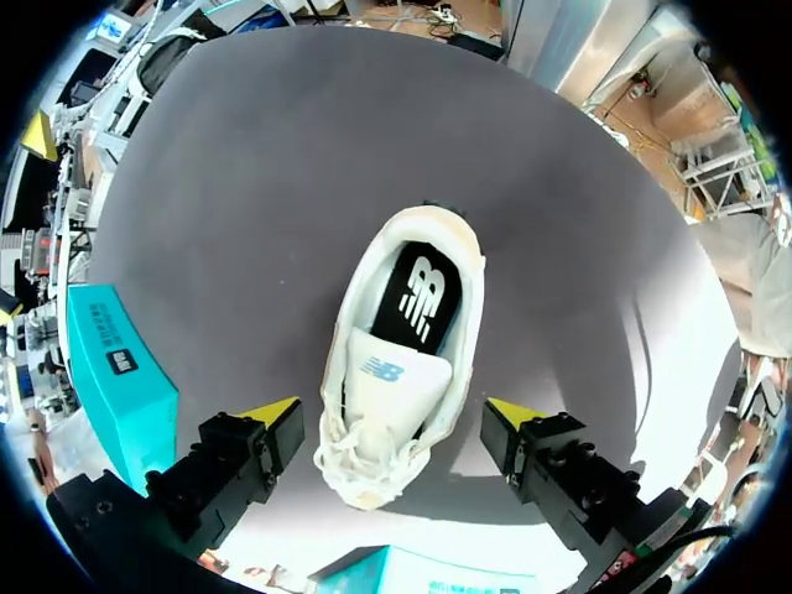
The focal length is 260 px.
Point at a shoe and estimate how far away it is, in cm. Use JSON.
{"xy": [400, 359], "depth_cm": 14.7}
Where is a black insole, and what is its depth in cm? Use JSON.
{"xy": [422, 297], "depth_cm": 19.3}
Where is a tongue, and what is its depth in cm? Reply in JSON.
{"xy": [394, 384], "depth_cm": 15.0}
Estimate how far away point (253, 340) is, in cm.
27.1
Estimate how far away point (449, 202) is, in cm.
23.0
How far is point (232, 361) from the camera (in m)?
0.278
